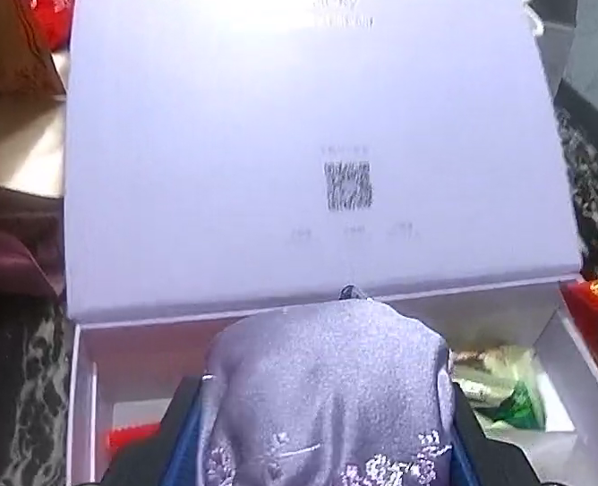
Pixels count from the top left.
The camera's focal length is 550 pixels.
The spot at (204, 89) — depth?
Roughly 213 millimeters.
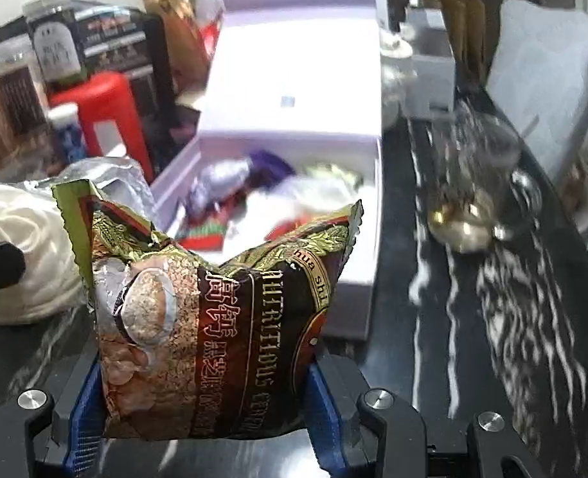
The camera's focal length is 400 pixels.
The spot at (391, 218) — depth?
Roughly 411 millimeters.
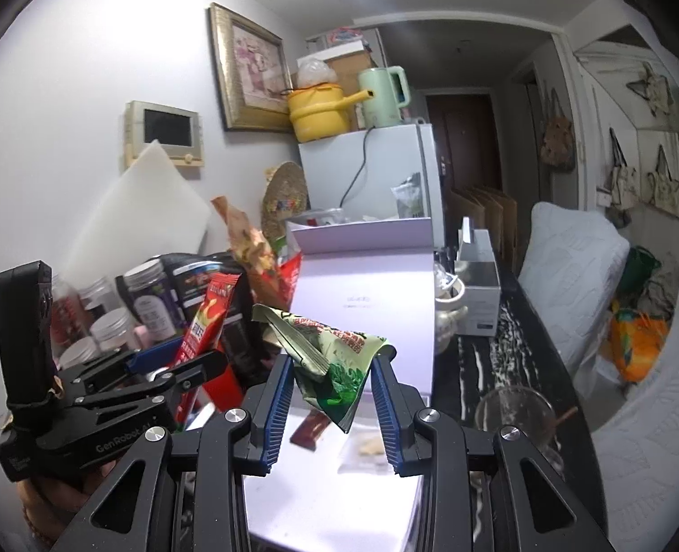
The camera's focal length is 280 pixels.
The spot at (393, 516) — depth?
Roughly 210 millimeters.
